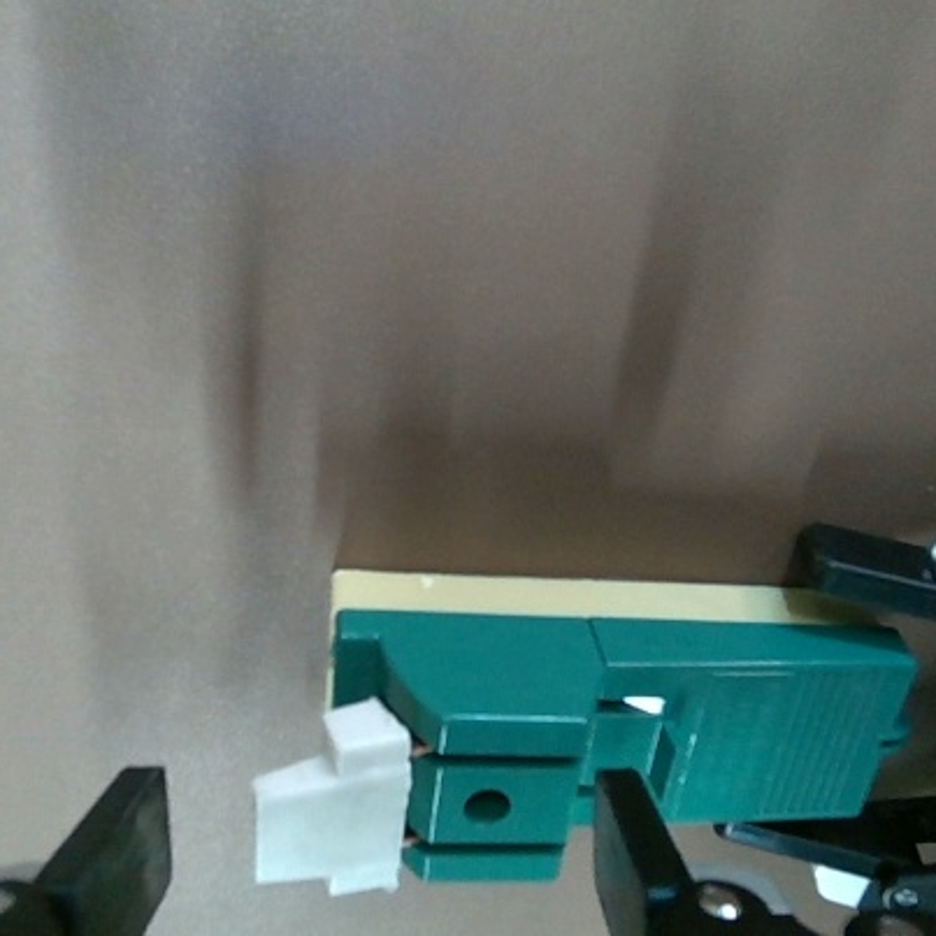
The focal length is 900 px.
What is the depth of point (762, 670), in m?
0.18
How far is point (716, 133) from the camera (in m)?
0.16
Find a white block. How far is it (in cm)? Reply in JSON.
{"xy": [317, 821], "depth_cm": 15.7}
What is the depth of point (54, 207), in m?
0.16
